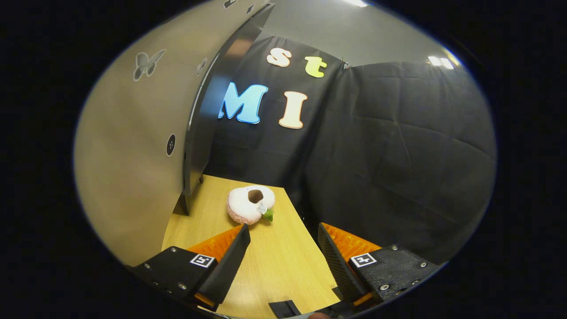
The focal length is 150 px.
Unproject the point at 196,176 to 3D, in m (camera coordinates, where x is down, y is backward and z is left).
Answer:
(0.049, -0.389, 0.278)

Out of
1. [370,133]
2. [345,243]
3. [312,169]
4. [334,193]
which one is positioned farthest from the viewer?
[312,169]

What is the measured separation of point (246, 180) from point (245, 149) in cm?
22.0

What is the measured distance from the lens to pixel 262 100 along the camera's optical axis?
31.79 inches

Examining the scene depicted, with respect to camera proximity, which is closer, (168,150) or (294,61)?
(168,150)

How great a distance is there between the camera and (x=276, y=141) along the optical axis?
882 mm

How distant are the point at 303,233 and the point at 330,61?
1428 millimetres

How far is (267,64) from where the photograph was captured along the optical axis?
752 millimetres

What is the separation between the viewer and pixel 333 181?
83.2 cm

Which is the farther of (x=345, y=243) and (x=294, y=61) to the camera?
(x=294, y=61)

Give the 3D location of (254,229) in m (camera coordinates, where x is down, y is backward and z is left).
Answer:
(0.258, -0.432, 0.103)

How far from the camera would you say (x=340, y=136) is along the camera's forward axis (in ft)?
2.774

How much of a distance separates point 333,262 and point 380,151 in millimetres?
757

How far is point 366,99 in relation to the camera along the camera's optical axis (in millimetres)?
729

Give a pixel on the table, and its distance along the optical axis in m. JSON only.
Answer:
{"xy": [274, 266], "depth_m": 0.303}

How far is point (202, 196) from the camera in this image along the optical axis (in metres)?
0.489

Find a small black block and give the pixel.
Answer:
(284, 308)

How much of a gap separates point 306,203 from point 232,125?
0.769 metres

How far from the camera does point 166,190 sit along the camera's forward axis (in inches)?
7.63
